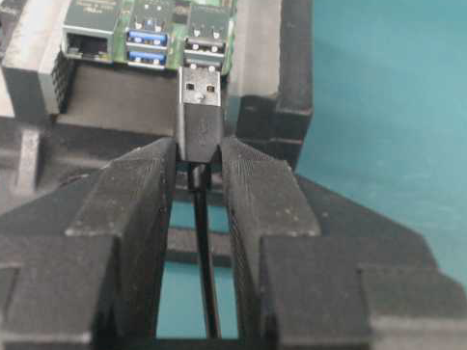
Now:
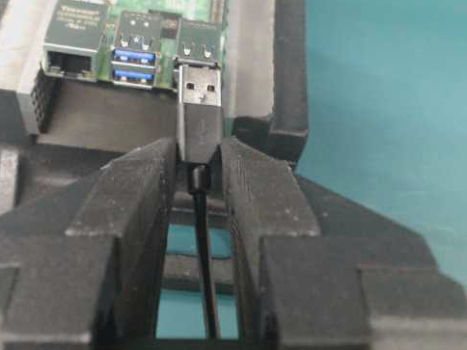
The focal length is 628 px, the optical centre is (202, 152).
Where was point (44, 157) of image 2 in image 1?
[64, 136]
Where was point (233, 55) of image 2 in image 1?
[241, 39]
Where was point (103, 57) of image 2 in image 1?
[119, 40]
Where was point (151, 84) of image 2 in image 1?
[164, 65]
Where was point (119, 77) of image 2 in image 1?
[133, 58]
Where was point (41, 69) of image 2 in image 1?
[61, 51]
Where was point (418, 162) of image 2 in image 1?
[423, 146]
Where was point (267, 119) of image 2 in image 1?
[274, 97]
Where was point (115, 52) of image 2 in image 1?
[129, 34]
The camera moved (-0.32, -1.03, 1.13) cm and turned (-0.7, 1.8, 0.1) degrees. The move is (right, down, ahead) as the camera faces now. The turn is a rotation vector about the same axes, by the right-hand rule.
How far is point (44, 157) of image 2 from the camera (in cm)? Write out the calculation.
Match in image 1: (64, 136)
Lens distortion: small
With the camera's turn undone = (64, 136) rotated by (0.7, -1.8, -0.1) degrees = (43, 128)
Parallax in y = 128 - 157 = -29 px
Pixels from centre = 128 - 152 = -24 px
Depth = (focal length × move down - pixels from centre × move ahead) / parallax = (628 × (-1.03) - (-24) × 1.13) / (-29) = (-646.84 - (-27.12)) / (-29) = -619.72 / (-29) = 21.4 cm
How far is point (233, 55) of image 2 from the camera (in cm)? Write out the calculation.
Match in image 1: (241, 39)
Lens distortion: small
With the camera's turn undone = (241, 39) rotated by (0.7, -1.8, -0.1) degrees = (221, 31)
Parallax in y = 31 - 55 = -24 px
Pixels from centre = 31 - 152 = -121 px
Depth = (focal length × move down - pixels from centre × move ahead) / parallax = (628 × (-1.03) - (-121) × 1.13) / (-24) = (-646.84 - (-136.73)) / (-24) = -510.11 / (-24) = 21.3 cm
